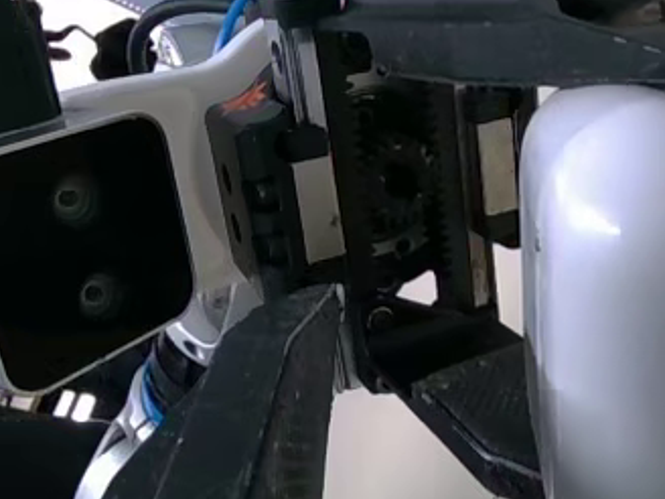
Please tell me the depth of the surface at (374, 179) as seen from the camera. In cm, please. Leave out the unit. 15.0
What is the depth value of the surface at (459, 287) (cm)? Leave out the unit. 16.0
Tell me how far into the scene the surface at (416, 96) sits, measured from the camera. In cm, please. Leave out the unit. 15.0
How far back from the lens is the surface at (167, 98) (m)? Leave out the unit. 0.155
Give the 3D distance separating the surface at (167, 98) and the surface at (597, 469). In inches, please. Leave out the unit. 4.4
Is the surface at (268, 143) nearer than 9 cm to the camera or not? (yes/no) no
